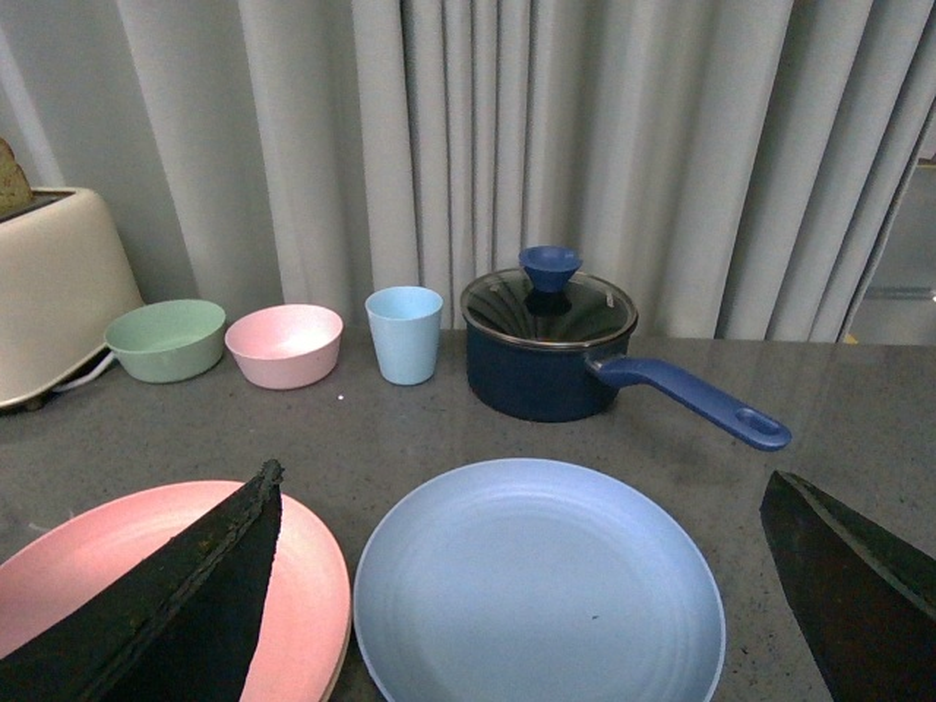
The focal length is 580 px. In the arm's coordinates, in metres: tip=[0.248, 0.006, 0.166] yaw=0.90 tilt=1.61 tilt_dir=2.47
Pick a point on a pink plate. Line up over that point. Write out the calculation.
Pink plate: pixel (69, 563)
Going straight down, the gripper lands: below the image
Offset right in the image ≈ -0.271 m
Offset up in the image ≈ 0.187 m
Image right, in the arm's axes = (cos(yaw), sin(yaw)) = (cos(0.90), sin(0.90)) = (0.622, 0.783)
Image up, in the arm's axes = (-sin(yaw), cos(yaw)) = (-0.783, 0.622)
Move = offset right × image right + offset up × image up = -0.271 × (0.622, 0.783) + 0.187 × (-0.783, 0.622) = (-0.315, -0.096) m
New position = tip + move = (0.248, 0.006) + (-0.315, -0.096) = (-0.067, -0.090) m
Length of the move = √((-0.315)² + (-0.096)²) = 0.329 m
Lined up before the move (within 0.02 m)? 0.329 ≥ 0.02, so no
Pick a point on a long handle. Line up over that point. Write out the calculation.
Long handle: pixel (758, 430)
Going straight down, the gripper lands: below the image
Offset right in the image ≈ 0.176 m
Offset up in the image ≈ 0.232 m
Image right, in the arm's axes = (cos(yaw), sin(yaw)) = (cos(0.90), sin(0.90)) = (0.622, 0.783)
Image up, in the arm's axes = (-sin(yaw), cos(yaw)) = (-0.783, 0.622)
Move = offset right × image right + offset up × image up = 0.176 × (0.622, 0.783) + 0.232 × (-0.783, 0.622) = (-0.072, 0.282) m
New position = tip + move = (0.248, 0.006) + (-0.072, 0.282) = (0.176, 0.288) m
Length of the move = √((-0.072)² + 0.282²) = 0.291 m
Lined up before the move (within 0.02 m)? 0.291 ≥ 0.02, so no
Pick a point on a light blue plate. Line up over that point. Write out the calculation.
Light blue plate: pixel (521, 578)
Going straight down, the gripper lands: below the image
Offset right in the image ≈ 0.021 m
Offset up in the image ≈ 0.195 m
Image right, in the arm's axes = (cos(yaw), sin(yaw)) = (cos(0.90), sin(0.90)) = (0.622, 0.783)
Image up, in the arm's axes = (-sin(yaw), cos(yaw)) = (-0.783, 0.622)
Move = offset right × image right + offset up × image up = 0.021 × (0.622, 0.783) + 0.195 × (-0.783, 0.622) = (-0.140, 0.138) m
New position = tip + move = (0.248, 0.006) + (-0.140, 0.138) = (0.108, 0.144) m
Length of the move = √((-0.140)² + 0.138²) = 0.197 m
Lined up before the move (within 0.02 m)? 0.197 ≥ 0.02, so no
